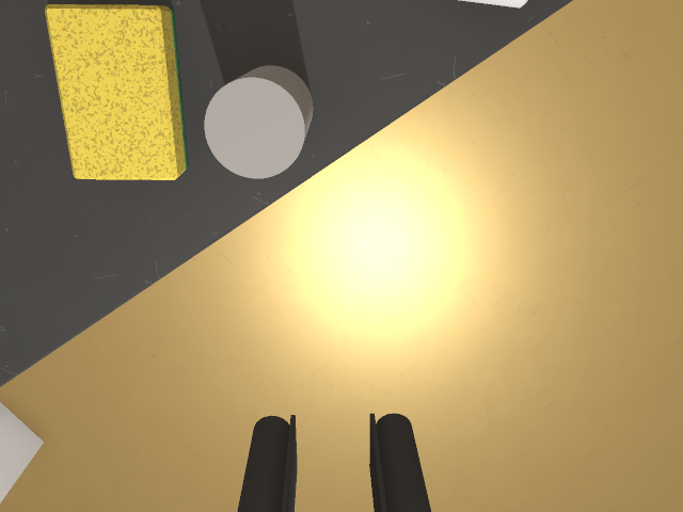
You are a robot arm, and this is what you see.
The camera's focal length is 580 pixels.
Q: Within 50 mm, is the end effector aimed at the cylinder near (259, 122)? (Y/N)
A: N.
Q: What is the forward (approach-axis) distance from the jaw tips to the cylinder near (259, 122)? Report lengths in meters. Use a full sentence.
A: The approach depth from the fingertips to the cylinder near (259, 122) is about 0.161 m.
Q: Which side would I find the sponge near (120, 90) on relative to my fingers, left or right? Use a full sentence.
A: For alignment with the sponge near (120, 90), the direction of travel is left.
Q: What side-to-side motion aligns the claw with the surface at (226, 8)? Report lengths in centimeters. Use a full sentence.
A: The TCP must translate sideways to align with the surface at (226, 8), by 5.6 cm to the left.
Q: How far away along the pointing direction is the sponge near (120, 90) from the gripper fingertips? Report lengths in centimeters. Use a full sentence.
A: The axial distance from the jaws to the sponge near (120, 90) is 20.7 cm.
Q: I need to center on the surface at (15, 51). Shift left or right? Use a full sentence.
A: From the hand's current position, the surface at (15, 51) is to the left.
